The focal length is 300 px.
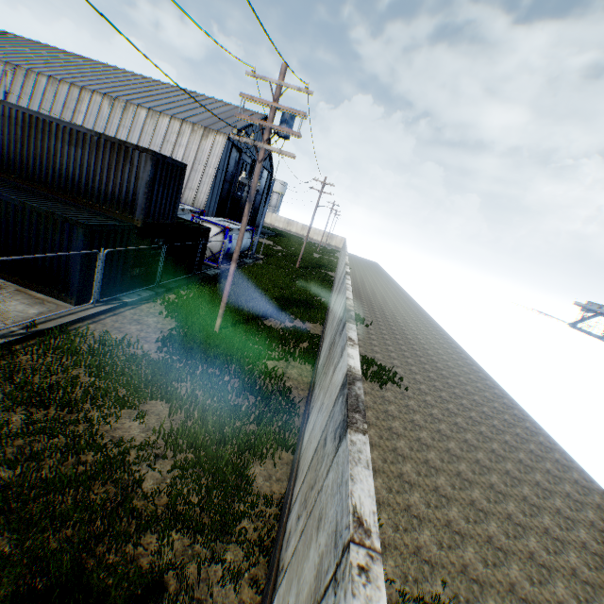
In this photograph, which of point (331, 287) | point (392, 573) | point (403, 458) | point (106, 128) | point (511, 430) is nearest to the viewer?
point (392, 573)

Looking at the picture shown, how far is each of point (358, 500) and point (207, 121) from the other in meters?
43.5

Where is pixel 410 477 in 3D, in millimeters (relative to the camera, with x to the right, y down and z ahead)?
(2960, 4796, 8273)

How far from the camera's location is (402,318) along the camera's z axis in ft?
88.4

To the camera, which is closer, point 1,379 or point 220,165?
point 1,379

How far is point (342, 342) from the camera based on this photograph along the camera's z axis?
615 cm

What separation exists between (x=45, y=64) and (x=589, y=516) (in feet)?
209

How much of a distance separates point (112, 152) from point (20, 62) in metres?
44.7

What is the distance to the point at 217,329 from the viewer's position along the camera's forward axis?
12273mm

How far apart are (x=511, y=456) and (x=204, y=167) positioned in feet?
123

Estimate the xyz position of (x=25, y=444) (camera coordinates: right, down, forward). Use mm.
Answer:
(-5306, 2721, 5785)

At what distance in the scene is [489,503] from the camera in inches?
326

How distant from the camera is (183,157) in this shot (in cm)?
3547

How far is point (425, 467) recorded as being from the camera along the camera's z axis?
884 centimetres

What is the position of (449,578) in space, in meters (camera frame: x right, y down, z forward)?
(2.91, 5.44, 5.95)

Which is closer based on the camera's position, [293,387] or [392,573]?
[392,573]

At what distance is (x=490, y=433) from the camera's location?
474 inches

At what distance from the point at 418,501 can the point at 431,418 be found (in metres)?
4.68

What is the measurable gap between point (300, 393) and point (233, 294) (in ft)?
27.4

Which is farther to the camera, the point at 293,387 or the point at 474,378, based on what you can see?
the point at 474,378

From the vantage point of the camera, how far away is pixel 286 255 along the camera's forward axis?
3981 centimetres

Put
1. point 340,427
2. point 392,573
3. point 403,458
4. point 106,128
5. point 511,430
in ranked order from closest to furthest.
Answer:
point 340,427
point 392,573
point 403,458
point 511,430
point 106,128

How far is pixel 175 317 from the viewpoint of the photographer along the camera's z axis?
1252 centimetres
